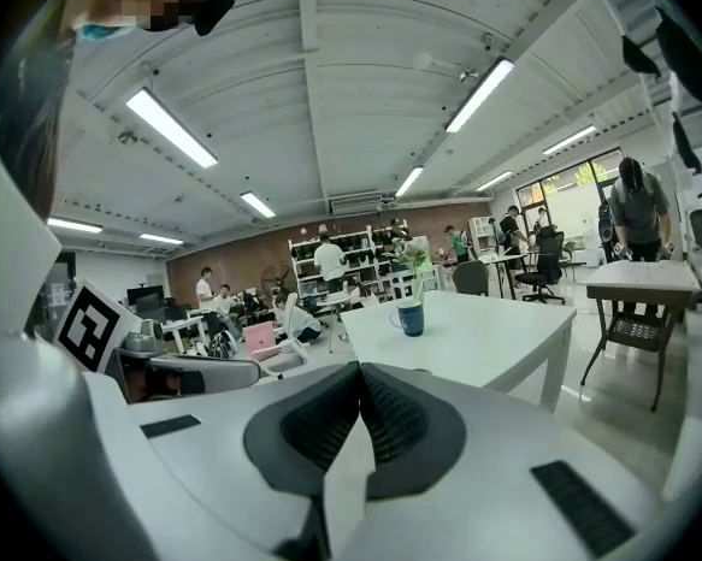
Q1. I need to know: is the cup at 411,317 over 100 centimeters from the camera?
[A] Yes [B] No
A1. B

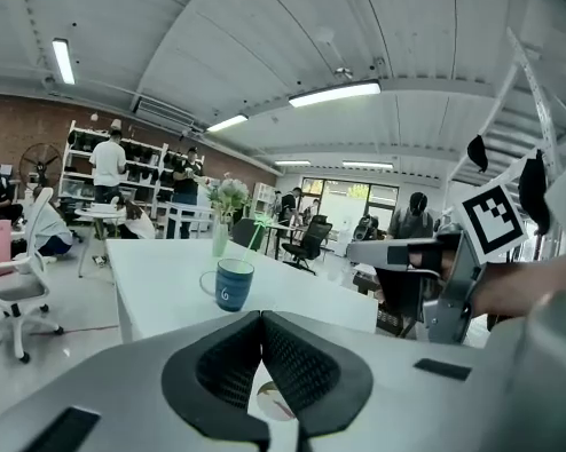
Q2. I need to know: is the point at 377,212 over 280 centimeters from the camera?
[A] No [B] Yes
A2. B

